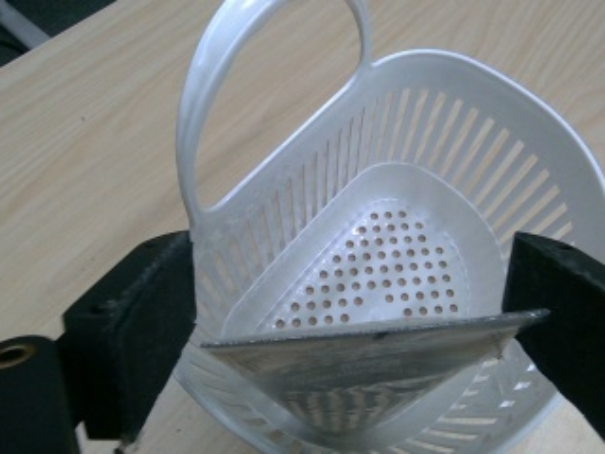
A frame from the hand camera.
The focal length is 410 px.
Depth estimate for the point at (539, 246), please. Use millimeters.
87mm or so.
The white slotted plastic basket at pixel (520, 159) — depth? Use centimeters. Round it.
The white slotted plastic basket at pixel (520, 159) sits about 17cm away.
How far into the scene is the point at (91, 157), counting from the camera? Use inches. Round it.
It's roughly 11in from the lens.
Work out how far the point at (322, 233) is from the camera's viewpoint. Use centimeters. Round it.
22cm or so.
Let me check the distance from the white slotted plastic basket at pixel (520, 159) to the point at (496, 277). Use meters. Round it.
About 0.07m apart.
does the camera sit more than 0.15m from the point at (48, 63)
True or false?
True
